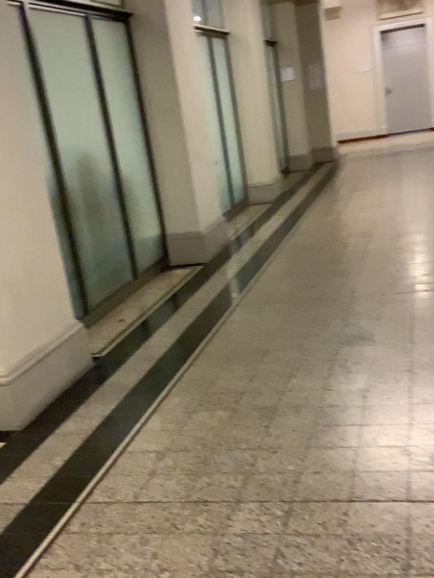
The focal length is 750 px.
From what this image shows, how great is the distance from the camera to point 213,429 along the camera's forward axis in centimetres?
332

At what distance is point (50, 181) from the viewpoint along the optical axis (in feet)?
13.6

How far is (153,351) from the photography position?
449 centimetres

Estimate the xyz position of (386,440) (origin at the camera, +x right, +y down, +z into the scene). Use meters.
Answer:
(0.68, 0.60, 2.99)

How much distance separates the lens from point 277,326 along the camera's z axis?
4644 millimetres

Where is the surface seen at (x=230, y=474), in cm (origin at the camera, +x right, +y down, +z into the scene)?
(5, 72, 289)

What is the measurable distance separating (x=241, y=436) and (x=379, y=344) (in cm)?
119

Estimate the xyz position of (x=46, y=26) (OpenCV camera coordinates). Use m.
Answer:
(-1.09, -1.69, 4.94)

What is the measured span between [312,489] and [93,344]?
2.37m

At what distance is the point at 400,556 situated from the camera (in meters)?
2.23

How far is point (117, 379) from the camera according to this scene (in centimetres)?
412

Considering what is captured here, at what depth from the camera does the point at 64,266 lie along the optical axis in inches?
165

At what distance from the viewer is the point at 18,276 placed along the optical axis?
3811 mm

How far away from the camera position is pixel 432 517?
7.89 ft
